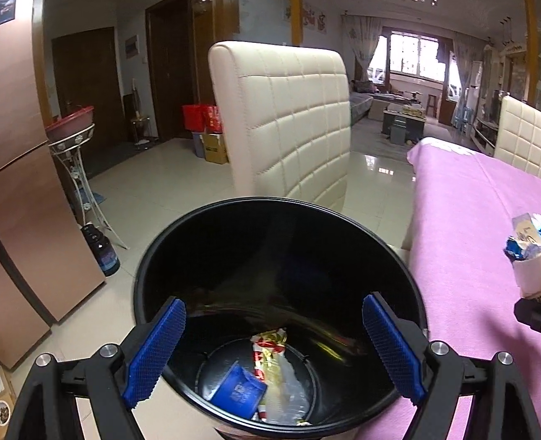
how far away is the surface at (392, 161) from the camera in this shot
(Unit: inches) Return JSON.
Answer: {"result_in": 97.0}
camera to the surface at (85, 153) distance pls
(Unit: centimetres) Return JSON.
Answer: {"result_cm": 289.9}
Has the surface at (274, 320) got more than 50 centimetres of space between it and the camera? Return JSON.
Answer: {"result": false}
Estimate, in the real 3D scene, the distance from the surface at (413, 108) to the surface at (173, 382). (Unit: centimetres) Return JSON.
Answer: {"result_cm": 363.3}
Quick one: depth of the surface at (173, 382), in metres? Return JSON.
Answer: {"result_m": 0.102}
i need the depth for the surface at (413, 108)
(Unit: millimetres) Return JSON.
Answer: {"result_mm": 2769}
